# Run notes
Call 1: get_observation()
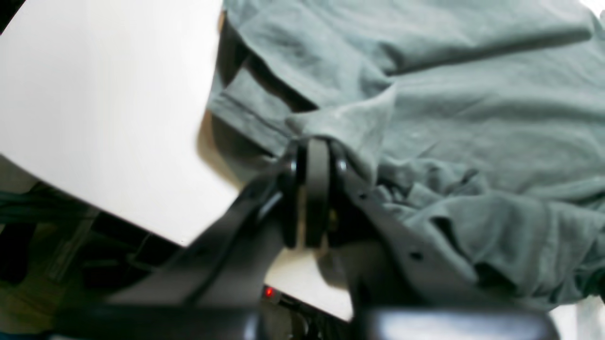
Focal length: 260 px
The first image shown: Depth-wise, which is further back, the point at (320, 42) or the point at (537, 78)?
The point at (537, 78)
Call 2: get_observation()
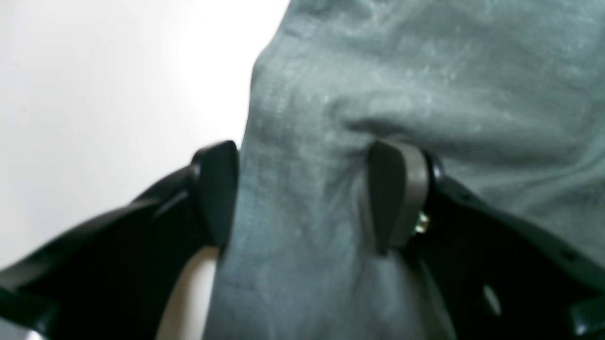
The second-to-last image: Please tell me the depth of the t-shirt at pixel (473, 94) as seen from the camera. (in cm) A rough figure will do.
23 cm
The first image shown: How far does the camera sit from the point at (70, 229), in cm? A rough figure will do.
81 cm
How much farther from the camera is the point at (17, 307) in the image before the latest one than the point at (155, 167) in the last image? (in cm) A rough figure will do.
63 cm
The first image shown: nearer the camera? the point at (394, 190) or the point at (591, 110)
The point at (394, 190)
